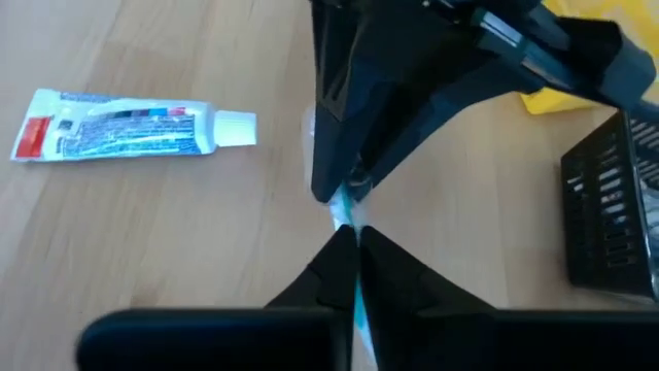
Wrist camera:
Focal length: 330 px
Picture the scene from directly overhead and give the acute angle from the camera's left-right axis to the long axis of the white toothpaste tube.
1°
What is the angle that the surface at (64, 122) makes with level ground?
11°
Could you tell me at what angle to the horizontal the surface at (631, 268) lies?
81°
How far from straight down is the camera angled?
25°
